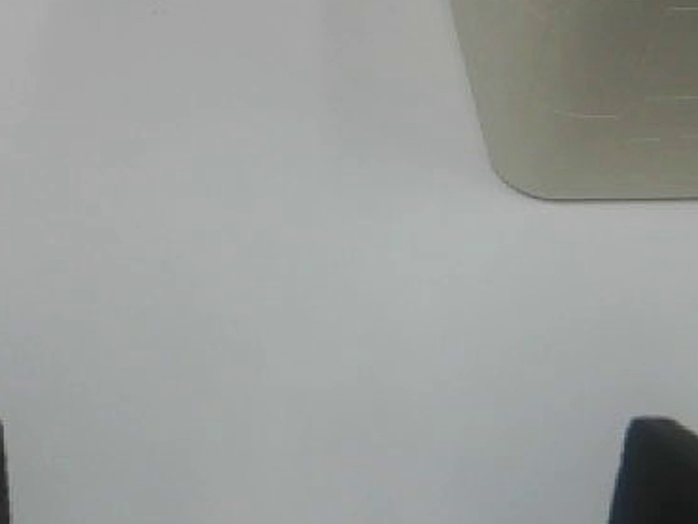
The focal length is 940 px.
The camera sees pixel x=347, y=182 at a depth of 0.49 metres.
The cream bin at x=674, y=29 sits 0.40 metres from the camera.
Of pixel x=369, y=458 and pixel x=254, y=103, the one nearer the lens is pixel x=369, y=458.
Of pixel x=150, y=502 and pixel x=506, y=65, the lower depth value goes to pixel x=150, y=502.
